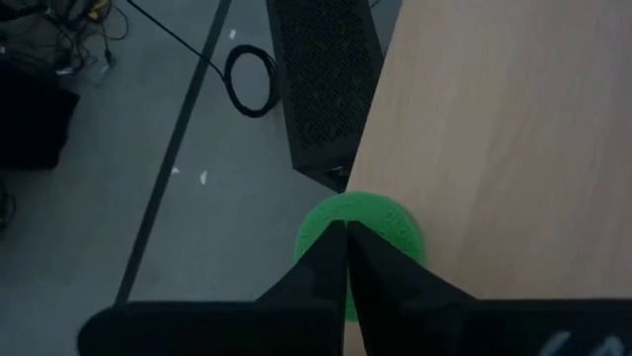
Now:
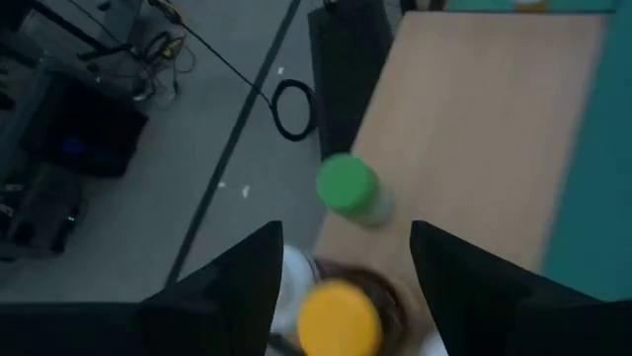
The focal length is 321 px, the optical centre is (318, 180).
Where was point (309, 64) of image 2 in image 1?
[266, 25]
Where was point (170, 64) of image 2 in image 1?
[98, 30]
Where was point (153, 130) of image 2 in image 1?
[86, 110]
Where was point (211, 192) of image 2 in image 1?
[165, 177]
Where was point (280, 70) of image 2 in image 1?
[232, 34]
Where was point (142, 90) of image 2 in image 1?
[68, 62]
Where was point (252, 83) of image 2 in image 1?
[199, 52]
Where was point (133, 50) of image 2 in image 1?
[49, 13]
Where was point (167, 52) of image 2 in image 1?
[93, 15]
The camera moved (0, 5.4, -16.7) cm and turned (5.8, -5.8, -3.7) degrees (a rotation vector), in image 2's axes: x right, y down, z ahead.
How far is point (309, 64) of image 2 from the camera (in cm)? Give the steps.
Same point in image 1: (266, 25)
Lens distortion: small
Without the rotation = (266, 25) rotated by (-5.8, 5.8, 3.7) degrees = (309, 63)
Disparity in y = 63 − 64 = -1 px, too small to triangulate
Depth by eye ≈ 171.9 cm
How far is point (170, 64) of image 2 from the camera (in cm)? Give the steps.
Same point in image 1: (98, 30)
Lens distortion: small
Without the rotation = (98, 30) rotated by (-5.8, 5.8, 3.7) degrees = (158, 64)
Disparity in x = 158 − 170 = -12 px
Pixels from centre = 158 − 318 = -160 px
Depth = (focal length × move right − pixels from centre × move ahead) / disparity = (321 × 0 − (-160) × (-16.7)) / (-12) = (0 − 2672) / (-12) = -2672 / (-12) = 222.7 cm
